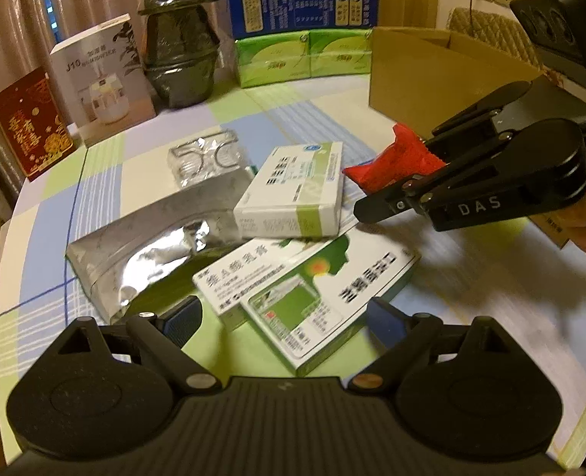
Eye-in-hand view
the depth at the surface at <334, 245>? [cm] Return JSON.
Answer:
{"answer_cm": 19.3}
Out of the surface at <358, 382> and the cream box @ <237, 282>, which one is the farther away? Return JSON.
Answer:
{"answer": "cream box @ <237, 282>"}
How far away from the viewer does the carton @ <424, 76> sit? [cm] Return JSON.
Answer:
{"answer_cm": 27.1}
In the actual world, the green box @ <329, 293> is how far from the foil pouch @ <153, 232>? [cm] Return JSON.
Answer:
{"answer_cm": 12.9}
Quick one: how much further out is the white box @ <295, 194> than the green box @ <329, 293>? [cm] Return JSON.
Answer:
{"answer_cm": 2.7}
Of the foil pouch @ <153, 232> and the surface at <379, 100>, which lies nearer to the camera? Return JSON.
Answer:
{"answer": "foil pouch @ <153, 232>"}
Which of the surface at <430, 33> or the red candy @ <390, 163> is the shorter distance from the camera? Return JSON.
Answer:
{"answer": "red candy @ <390, 163>"}
